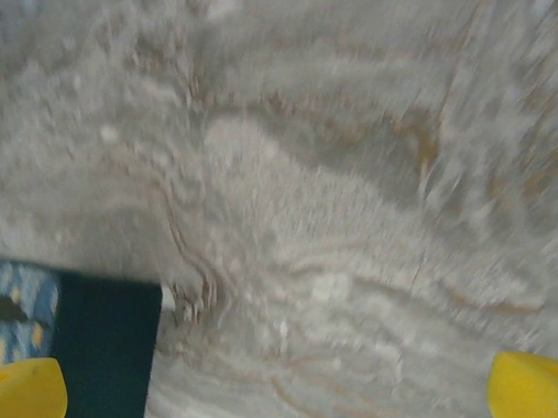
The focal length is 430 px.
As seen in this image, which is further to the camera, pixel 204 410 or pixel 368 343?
pixel 204 410

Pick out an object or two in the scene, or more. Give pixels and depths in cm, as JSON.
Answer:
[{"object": "tin", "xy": [85, 367], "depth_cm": 25.6}]

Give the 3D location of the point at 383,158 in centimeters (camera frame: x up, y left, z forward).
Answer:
(2.5, -5.3, 21.9)

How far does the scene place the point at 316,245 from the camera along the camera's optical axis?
23.3 cm

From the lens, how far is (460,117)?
0.200 meters

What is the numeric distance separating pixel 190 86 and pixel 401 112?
7.00 inches

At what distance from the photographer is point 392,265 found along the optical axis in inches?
8.07

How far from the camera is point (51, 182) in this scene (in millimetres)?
449

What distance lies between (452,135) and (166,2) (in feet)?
0.965

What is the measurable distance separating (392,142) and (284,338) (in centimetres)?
11.8

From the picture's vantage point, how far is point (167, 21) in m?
0.371

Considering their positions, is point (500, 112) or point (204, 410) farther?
point (204, 410)

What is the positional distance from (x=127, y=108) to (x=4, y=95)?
0.334 m

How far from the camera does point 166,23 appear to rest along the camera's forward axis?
372mm

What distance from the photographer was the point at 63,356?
244 mm

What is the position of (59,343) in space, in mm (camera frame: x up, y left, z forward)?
(-78, 126, 243)

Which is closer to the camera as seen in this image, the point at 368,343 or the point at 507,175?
the point at 507,175

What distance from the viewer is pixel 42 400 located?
0.280ft
